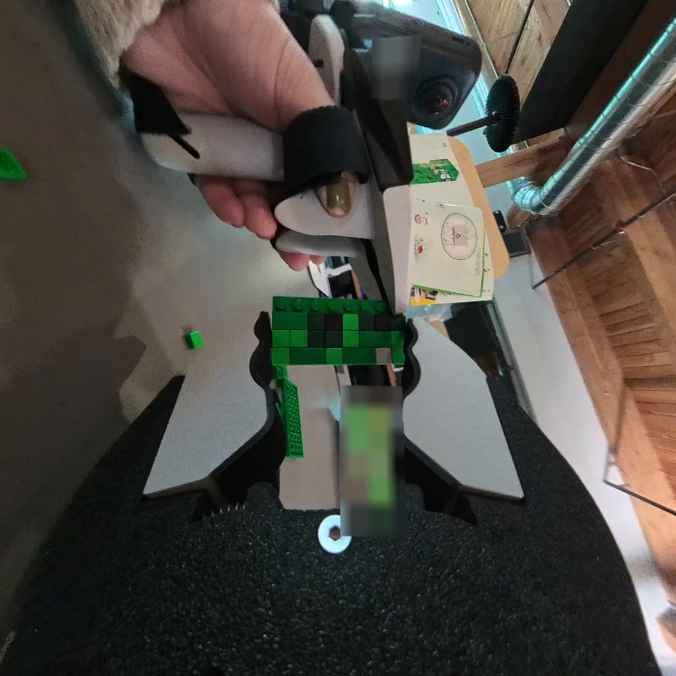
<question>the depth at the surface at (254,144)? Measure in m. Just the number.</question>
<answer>0.132</answer>
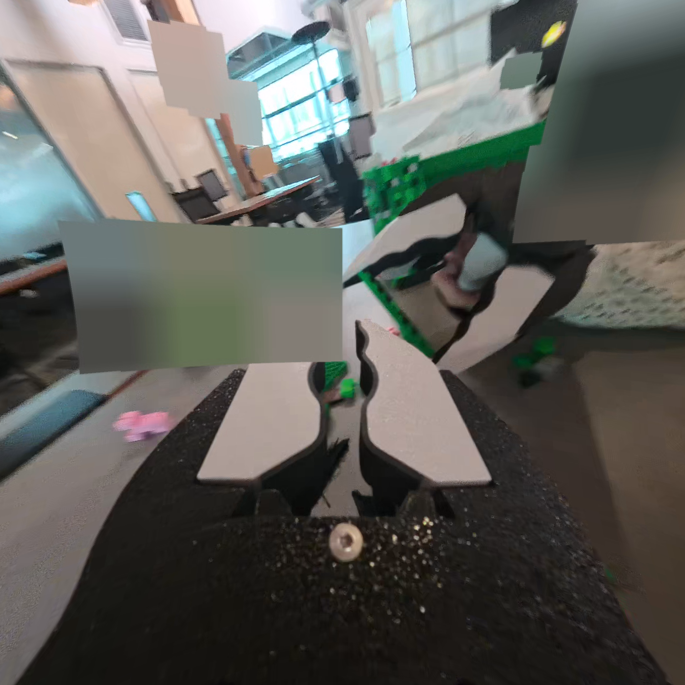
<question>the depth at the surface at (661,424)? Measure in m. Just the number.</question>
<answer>0.162</answer>
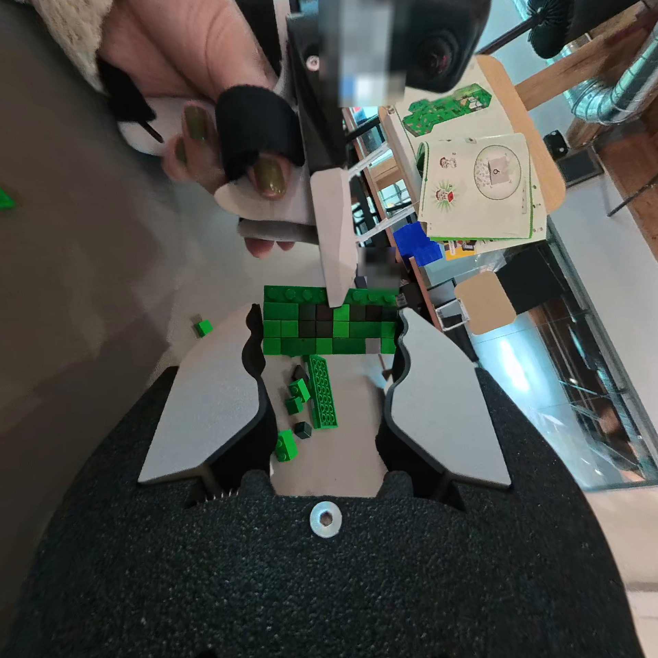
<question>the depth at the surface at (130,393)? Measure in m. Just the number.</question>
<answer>0.108</answer>
